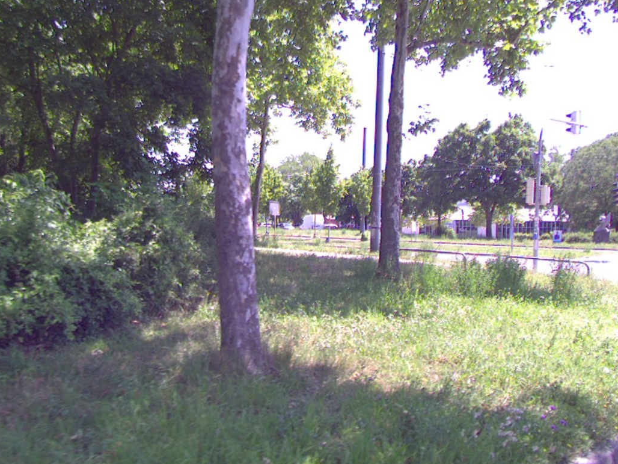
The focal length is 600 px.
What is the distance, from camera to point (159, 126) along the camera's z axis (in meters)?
34.9

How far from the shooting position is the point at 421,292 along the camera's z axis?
10889 millimetres

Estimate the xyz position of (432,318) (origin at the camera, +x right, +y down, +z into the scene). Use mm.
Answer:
(1682, 1150, 8565)

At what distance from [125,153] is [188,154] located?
195cm

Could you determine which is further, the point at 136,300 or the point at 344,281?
the point at 344,281

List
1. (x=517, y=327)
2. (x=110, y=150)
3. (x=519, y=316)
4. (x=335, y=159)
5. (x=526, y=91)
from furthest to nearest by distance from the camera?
(x=335, y=159), (x=526, y=91), (x=110, y=150), (x=519, y=316), (x=517, y=327)

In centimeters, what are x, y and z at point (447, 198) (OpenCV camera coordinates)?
(1409, -327, 6414)

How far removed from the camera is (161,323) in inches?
301

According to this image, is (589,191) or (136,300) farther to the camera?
(589,191)

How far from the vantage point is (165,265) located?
8081mm

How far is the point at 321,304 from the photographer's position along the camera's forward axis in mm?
9408

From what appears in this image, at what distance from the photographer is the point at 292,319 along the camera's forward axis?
26.8 feet

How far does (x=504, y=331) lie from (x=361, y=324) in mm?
1665

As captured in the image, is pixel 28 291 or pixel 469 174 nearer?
pixel 28 291

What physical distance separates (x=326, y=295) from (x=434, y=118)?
17.0ft

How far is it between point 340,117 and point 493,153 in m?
32.9

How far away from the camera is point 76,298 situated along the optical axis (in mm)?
6239

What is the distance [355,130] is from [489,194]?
33.4 m

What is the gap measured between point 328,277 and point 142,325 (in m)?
6.18

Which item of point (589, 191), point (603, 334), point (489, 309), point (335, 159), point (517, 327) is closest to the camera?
point (603, 334)

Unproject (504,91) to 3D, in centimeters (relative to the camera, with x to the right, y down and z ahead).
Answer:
(481, -337, 1571)

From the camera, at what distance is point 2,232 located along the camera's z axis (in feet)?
19.4

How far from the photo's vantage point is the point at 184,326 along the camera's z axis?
7255 mm
